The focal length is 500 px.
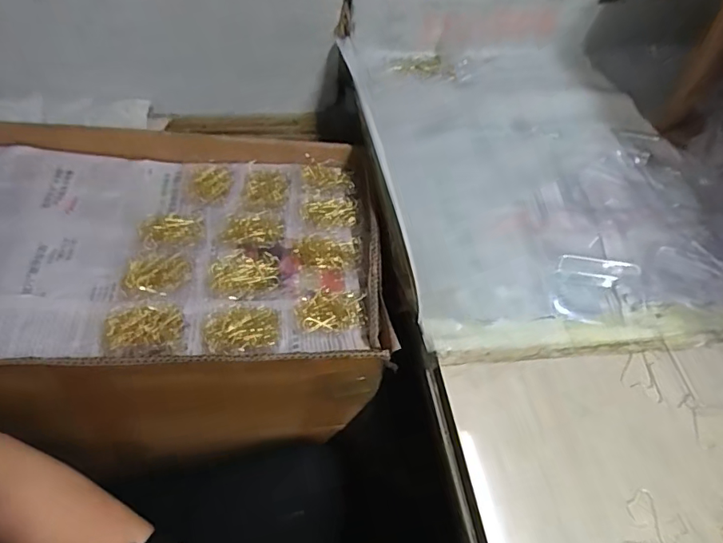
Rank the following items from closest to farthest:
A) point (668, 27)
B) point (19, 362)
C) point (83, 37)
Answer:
point (19, 362)
point (83, 37)
point (668, 27)

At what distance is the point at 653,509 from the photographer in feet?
1.195

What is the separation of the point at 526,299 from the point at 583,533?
20.8cm

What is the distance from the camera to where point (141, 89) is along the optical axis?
683 millimetres

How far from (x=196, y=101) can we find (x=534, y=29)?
1.627 feet

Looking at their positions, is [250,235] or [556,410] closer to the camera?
[556,410]

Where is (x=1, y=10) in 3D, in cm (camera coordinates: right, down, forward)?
(-43.2, -31.1, 59.8)

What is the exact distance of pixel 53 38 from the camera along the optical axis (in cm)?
60.2

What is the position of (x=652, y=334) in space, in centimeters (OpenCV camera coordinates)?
(26.6, 5.9, 47.1)

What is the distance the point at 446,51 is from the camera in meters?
0.752

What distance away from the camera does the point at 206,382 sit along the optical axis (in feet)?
1.442

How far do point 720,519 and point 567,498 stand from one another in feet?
0.366

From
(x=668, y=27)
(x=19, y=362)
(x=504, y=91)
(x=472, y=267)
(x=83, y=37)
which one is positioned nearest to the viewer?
(x=19, y=362)

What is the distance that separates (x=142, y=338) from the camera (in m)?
0.431

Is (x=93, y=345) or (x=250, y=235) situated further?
(x=250, y=235)

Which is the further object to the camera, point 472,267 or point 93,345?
point 472,267

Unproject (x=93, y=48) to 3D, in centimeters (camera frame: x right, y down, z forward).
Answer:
(-32.9, -27.2, 61.5)

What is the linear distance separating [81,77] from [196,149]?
0.621ft

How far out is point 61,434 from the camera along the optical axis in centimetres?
46.5

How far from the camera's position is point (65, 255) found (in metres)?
0.497

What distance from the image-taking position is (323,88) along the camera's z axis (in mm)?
747

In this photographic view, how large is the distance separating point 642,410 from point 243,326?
0.349 metres

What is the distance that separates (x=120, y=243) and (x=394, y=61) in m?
0.440
